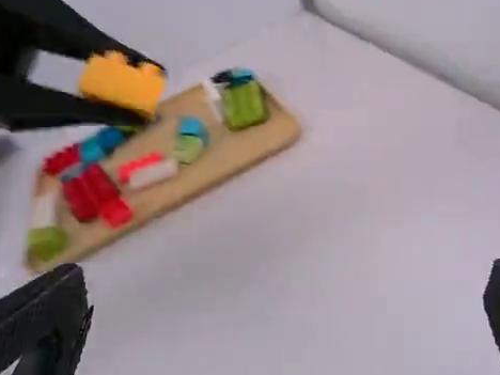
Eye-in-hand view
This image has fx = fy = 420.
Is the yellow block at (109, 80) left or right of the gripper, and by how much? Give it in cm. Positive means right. -7.4
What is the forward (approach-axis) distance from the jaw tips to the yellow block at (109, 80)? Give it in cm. 9.5
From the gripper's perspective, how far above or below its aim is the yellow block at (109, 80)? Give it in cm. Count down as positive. -1.6
